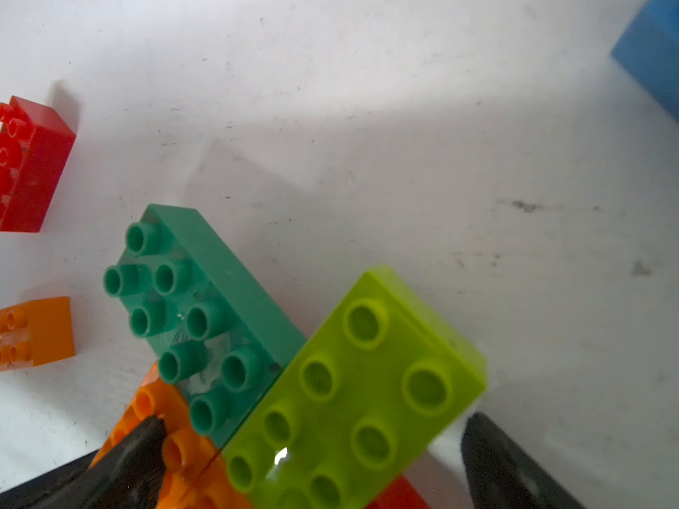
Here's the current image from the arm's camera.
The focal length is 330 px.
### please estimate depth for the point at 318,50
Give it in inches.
Approx. 4.5 inches

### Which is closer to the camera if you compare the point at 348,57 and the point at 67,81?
The point at 348,57

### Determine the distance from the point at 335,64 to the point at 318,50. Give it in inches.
Approx. 0.3 inches

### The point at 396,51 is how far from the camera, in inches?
Approx. 4.2 inches

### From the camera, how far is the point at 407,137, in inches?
Approx. 4.2 inches

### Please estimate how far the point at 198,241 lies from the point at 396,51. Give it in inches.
Approx. 3.3 inches

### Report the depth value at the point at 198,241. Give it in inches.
Approx. 3.9 inches

